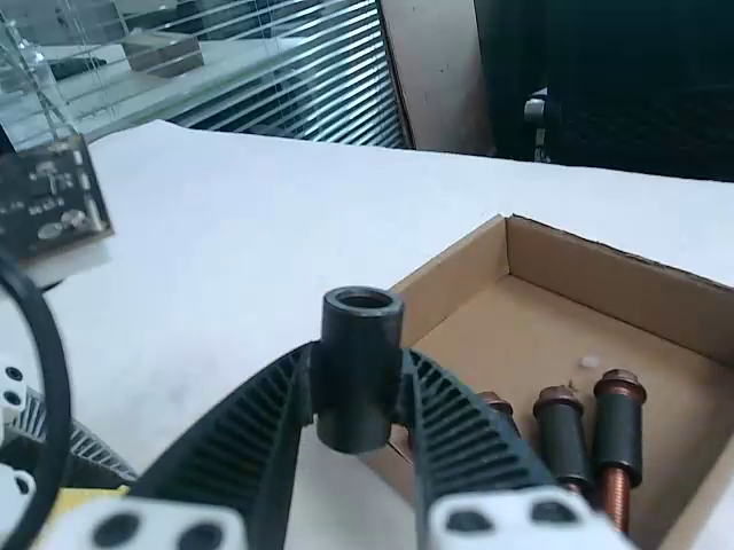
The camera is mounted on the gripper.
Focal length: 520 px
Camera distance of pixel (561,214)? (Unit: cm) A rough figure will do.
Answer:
The depth is 40cm.
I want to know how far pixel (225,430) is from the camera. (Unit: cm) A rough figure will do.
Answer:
Its depth is about 10cm.
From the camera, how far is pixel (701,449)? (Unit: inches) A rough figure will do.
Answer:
About 9in from the camera.
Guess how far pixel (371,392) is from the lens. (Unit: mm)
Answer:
Its depth is about 123mm.
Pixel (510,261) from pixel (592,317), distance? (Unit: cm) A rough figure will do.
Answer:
Estimated: 6cm.
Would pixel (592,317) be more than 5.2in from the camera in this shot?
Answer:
Yep
